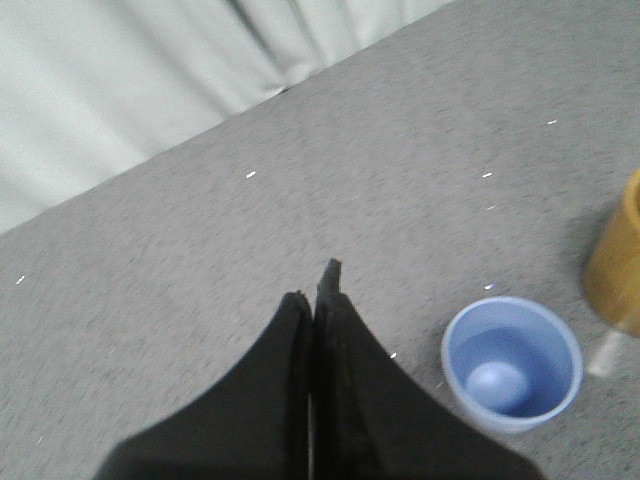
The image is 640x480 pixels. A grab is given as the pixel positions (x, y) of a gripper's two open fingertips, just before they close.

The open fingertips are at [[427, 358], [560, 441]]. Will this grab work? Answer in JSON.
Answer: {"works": true}

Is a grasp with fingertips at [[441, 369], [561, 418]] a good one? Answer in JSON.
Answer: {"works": true}

